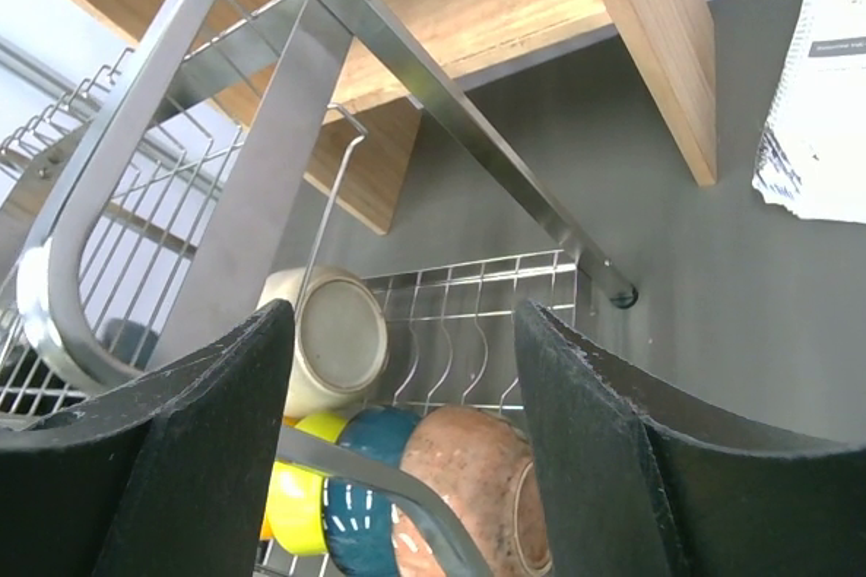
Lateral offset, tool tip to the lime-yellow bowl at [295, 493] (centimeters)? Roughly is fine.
Left by 9 centimeters
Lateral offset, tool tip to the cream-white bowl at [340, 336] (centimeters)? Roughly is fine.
Left by 6 centimeters
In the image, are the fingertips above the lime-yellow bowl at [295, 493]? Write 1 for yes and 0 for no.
1
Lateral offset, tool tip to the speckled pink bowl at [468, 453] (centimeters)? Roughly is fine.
Right by 3 centimeters
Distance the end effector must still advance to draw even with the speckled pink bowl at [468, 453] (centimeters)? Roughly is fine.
4 centimeters
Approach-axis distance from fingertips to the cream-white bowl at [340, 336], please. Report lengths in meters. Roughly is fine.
0.18 meters
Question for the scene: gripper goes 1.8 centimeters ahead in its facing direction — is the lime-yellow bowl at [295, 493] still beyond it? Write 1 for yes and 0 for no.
1
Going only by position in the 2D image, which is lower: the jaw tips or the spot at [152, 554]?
The spot at [152, 554]
